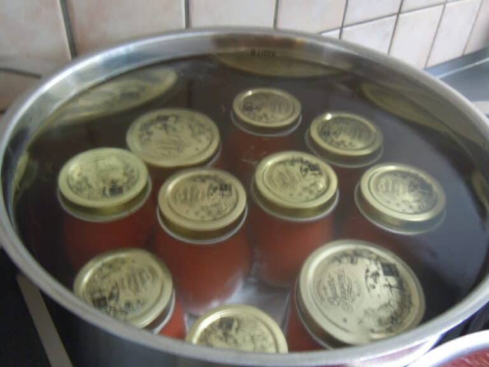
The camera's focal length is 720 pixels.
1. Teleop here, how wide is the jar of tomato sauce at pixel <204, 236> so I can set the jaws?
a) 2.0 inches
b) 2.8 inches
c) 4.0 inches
b
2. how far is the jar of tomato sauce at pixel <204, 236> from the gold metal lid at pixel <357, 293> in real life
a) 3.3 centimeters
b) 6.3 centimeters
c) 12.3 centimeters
c
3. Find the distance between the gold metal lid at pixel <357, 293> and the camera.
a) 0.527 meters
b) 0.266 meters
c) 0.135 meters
a
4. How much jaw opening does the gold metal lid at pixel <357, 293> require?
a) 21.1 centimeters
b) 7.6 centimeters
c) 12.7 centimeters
b
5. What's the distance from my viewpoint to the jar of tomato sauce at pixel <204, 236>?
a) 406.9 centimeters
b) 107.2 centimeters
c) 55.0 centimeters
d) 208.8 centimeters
c
